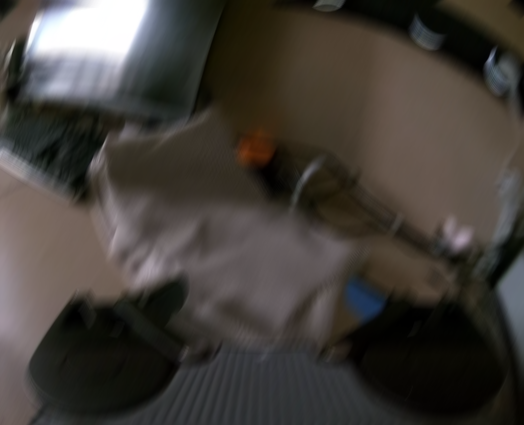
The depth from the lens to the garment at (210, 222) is 9 inches.
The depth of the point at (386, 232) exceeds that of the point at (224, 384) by 12 inches.
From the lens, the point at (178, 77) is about 10 inches away.
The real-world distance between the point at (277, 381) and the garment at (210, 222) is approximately 7 inches.
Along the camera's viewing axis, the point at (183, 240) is 8 inches out.
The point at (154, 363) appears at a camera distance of 2 inches.
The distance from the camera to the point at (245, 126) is 15 inches.
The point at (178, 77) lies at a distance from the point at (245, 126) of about 6 inches.
